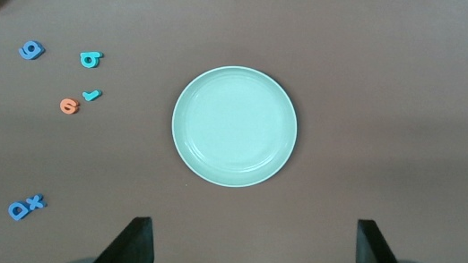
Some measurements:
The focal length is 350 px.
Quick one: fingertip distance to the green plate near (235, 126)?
approximately 0.414 meters
